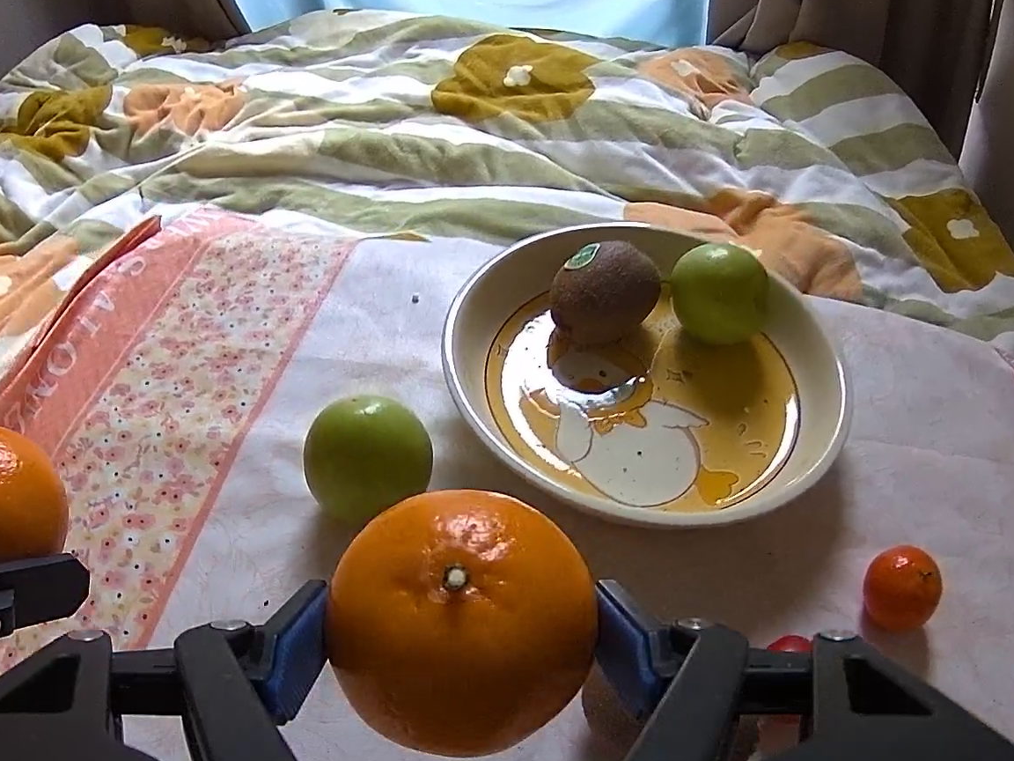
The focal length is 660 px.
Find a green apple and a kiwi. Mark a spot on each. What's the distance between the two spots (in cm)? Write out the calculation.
Green apple: pixel (366, 458), depth ≈ 25.5 cm
Kiwi: pixel (606, 287), depth ≈ 30.7 cm
Difference in the image plane ≈ 13.4 cm
Depth difference = 30.7 − 25.5 = 5.2 cm
Total distance = √(difference in the image plane² + depth difference²) = √(13.4² + 5.2²) = 14.4 cm
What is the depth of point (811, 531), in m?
0.264
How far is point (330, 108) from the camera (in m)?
0.911
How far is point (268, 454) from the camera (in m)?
0.308
